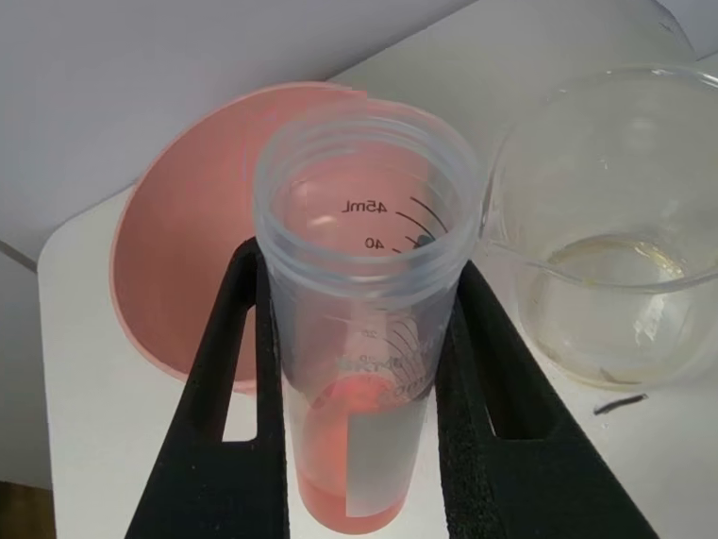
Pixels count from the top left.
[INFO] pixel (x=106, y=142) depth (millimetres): 363
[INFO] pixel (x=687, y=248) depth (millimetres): 282
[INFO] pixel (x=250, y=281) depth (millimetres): 117
